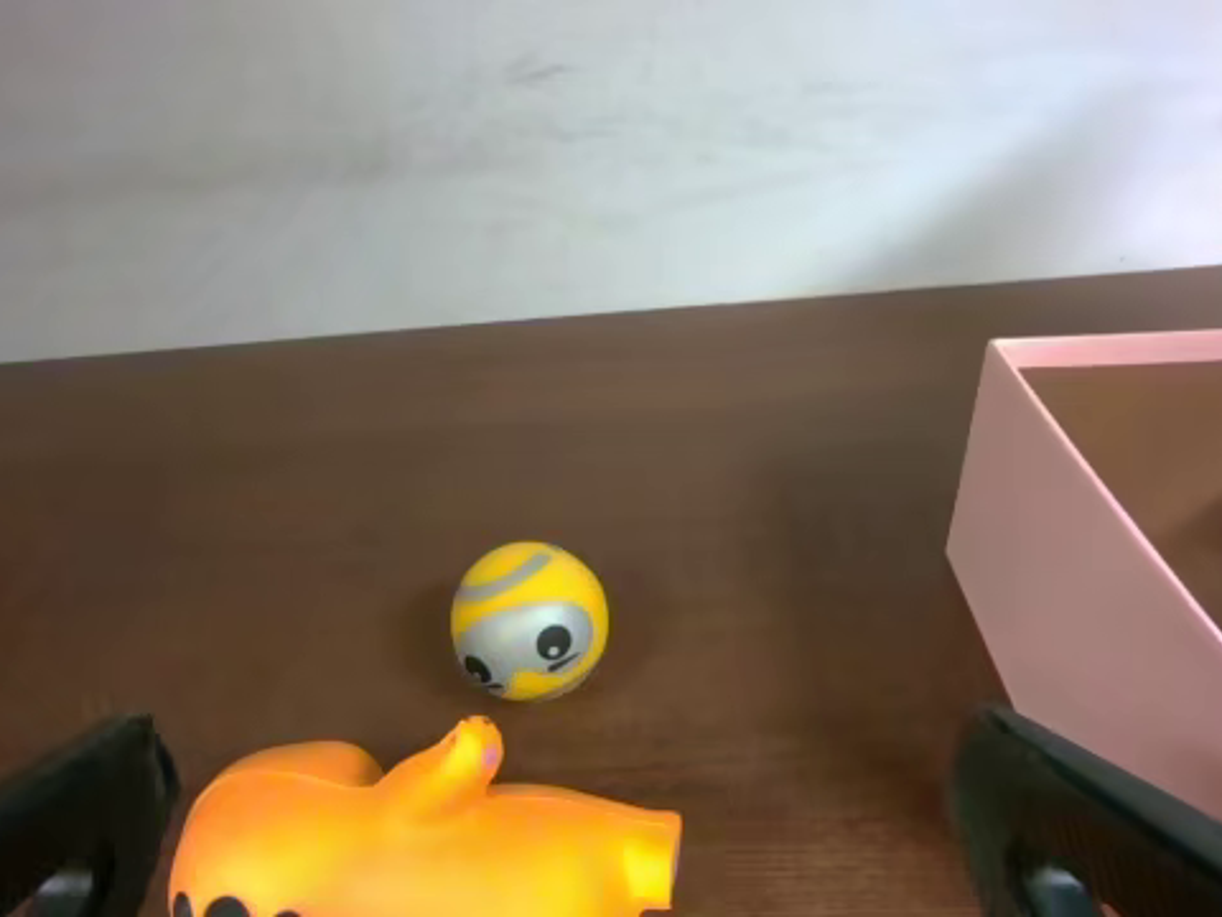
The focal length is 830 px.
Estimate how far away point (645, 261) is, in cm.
60.0
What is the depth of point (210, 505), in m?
0.453
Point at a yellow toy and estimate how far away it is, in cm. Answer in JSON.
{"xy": [316, 841], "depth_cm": 21.2}
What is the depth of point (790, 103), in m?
0.542
